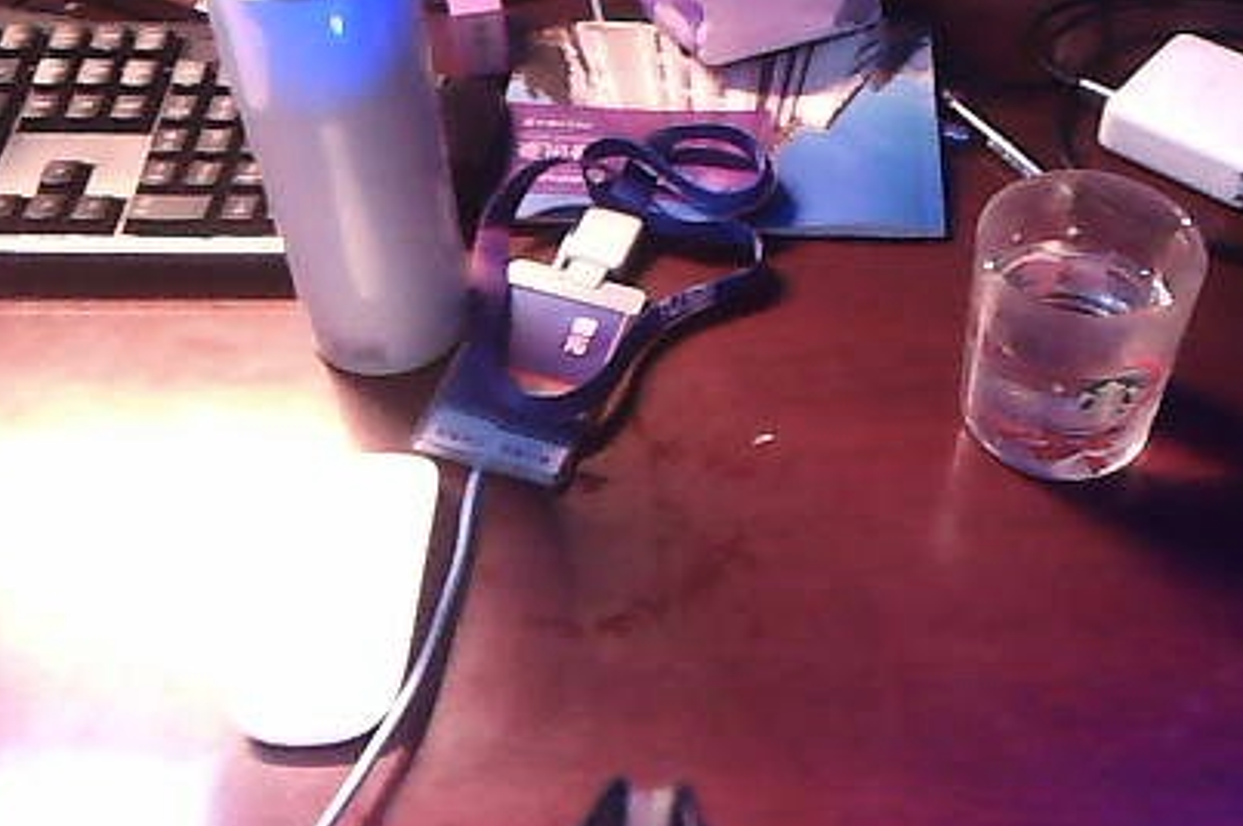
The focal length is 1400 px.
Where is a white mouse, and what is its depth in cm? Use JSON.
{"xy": [334, 537], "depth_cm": 49.7}
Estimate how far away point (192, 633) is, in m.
0.474
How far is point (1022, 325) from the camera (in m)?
0.480
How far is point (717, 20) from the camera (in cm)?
66.5
